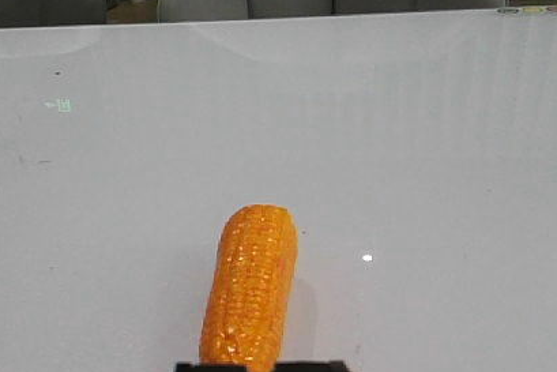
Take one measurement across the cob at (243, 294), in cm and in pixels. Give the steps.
Real size ≈ 4.0 cm
Opposite edges: (212, 289), (289, 303)
Apparent size = √((289 - 212)² + (303 - 289)²) = 78 px
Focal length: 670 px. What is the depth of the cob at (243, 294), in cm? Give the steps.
Depth = focal length · real size / apparent size = 670 · 4.0 / 78 = 34.4 cm
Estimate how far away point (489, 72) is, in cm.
65.3
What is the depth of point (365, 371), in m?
0.331
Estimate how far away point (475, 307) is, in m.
0.367
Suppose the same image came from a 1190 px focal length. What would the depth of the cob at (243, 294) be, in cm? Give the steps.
Depth = focal length · real size / apparent size = 1190 · 4.0 / 78 = 61.0 cm
